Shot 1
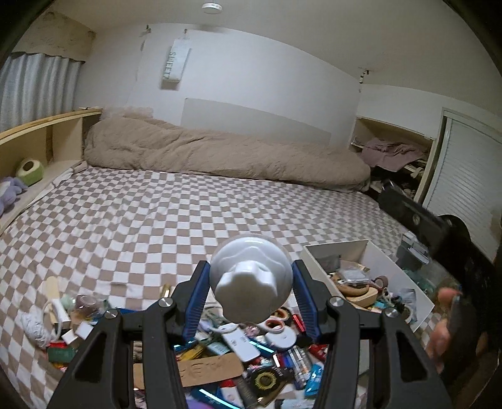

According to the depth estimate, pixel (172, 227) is 56.0 cm from the camera.
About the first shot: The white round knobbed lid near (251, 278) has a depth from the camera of 9.0 cm.
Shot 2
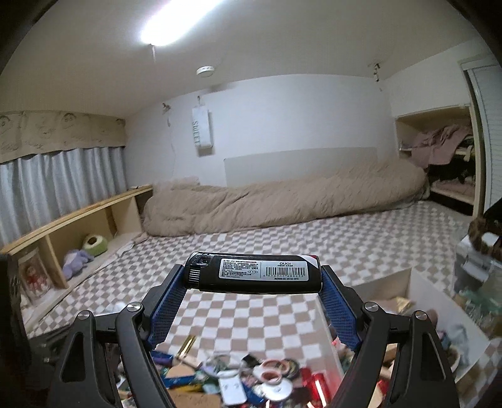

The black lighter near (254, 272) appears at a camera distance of 10.3 cm.
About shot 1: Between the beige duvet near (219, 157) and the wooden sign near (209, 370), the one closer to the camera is the wooden sign.
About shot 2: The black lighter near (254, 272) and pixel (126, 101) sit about 149.1 cm from each other.
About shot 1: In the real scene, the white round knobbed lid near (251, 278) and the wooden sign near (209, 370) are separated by 23.8 cm, point to point.
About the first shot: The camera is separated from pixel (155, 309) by 6.9 cm.
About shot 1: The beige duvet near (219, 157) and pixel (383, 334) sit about 103.7 cm from each other.
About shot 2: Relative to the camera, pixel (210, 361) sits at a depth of 32.4 cm.
